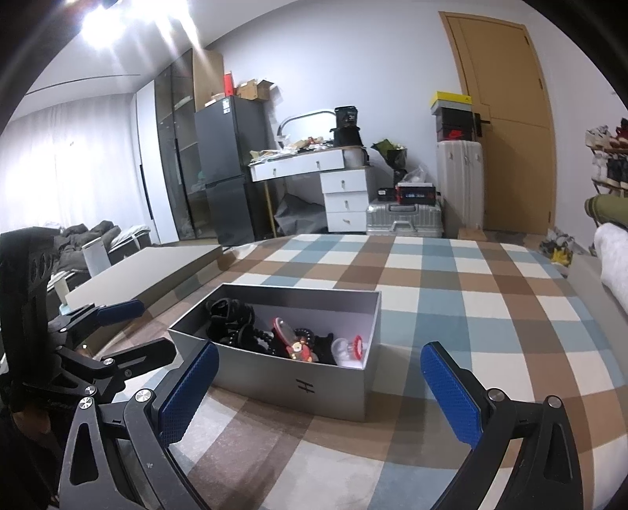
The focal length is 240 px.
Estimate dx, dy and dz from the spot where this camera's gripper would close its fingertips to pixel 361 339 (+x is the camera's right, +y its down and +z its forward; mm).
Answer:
(38, 29, 98)

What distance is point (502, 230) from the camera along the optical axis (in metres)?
1.703

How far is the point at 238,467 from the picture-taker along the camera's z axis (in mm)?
129

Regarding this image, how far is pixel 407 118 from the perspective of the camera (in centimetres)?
162.0

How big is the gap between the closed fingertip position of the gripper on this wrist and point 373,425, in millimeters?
95

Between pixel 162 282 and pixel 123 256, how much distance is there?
4.595ft

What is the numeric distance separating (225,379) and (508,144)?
235.8 centimetres

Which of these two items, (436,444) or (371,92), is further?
(371,92)

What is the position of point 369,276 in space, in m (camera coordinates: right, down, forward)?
(0.080, 0.006, 0.390)

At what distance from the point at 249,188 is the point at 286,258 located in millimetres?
1737

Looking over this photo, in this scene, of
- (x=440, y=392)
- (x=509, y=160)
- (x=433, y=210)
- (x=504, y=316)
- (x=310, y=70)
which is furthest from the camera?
(x=310, y=70)

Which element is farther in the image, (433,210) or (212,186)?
(212,186)

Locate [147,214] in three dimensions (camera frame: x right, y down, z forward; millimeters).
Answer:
(-2434, -811, 2683)

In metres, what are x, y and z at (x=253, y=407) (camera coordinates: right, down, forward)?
(-0.060, 0.119, 0.185)

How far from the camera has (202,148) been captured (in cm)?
189.2

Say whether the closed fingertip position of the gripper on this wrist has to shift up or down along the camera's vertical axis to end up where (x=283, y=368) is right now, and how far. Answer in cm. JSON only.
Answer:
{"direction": "down", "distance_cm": 2.8}

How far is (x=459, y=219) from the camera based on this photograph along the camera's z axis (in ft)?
4.631

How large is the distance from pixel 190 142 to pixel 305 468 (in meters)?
2.791

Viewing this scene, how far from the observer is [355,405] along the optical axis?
15.0 cm

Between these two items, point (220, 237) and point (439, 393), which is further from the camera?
point (220, 237)

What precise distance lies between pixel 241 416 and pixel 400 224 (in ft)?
4.638

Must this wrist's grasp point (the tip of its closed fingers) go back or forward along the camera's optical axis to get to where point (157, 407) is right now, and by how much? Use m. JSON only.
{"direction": "back", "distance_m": 0.072}

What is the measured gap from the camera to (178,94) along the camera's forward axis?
1762 millimetres

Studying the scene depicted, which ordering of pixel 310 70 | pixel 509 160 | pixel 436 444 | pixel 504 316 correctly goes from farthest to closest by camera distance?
pixel 310 70 → pixel 509 160 → pixel 504 316 → pixel 436 444

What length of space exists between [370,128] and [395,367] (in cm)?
208.2

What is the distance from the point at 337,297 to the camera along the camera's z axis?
0.228 meters

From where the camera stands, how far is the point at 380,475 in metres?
0.117
